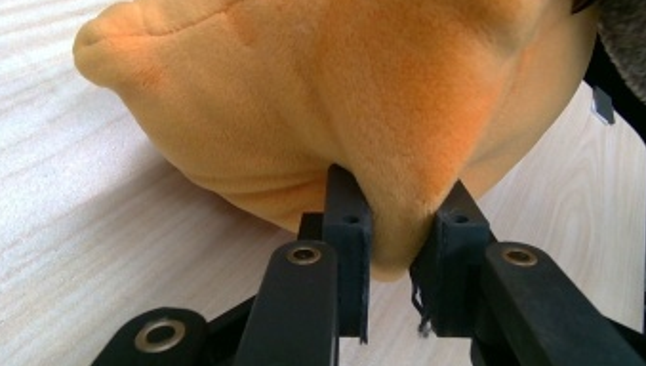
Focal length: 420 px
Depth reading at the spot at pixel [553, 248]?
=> The camera is 227 mm from the spot at pixel [553, 248].
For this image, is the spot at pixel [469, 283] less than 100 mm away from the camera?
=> Yes
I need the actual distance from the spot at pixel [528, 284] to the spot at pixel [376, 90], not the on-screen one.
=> My estimate is 42 mm.
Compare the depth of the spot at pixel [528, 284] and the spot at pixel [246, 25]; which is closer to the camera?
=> Pretty sure it's the spot at pixel [528, 284].
